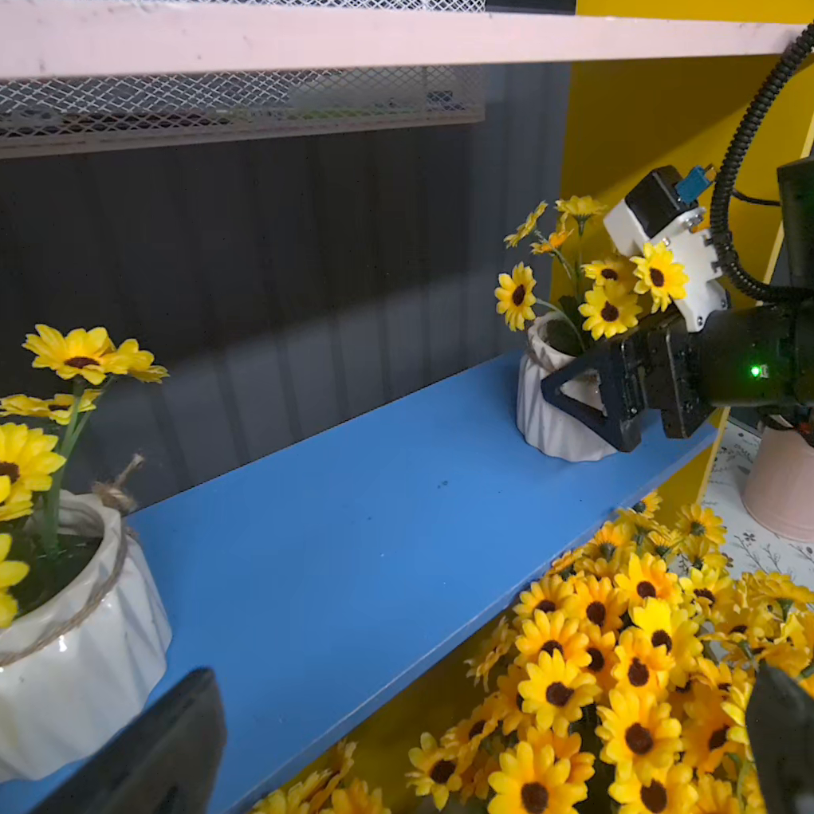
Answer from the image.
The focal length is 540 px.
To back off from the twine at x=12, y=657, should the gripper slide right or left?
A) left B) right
B) right
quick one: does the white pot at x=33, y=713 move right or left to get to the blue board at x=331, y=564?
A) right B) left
A) right
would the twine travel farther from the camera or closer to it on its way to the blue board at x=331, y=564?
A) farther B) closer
A) farther
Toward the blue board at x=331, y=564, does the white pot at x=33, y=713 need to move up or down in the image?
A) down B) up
B) up
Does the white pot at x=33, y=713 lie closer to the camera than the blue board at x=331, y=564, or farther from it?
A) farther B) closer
B) closer
